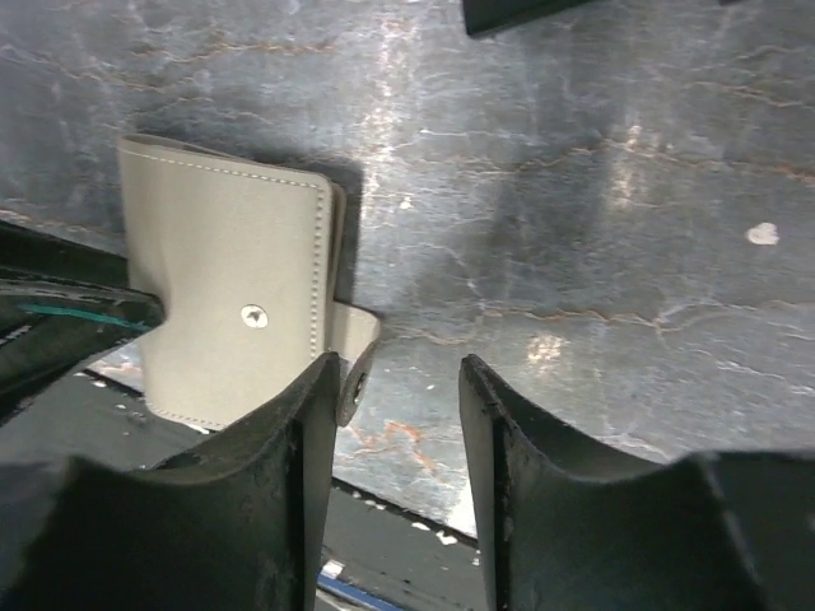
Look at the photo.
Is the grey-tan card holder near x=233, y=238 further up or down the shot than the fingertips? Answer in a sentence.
The grey-tan card holder near x=233, y=238 is further up in the shot.
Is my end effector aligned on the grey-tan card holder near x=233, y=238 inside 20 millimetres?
No
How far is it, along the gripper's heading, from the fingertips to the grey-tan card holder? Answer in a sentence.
I'd say 37 millimetres.
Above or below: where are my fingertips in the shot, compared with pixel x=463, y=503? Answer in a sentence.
The fingertips appear above pixel x=463, y=503 in the shot.
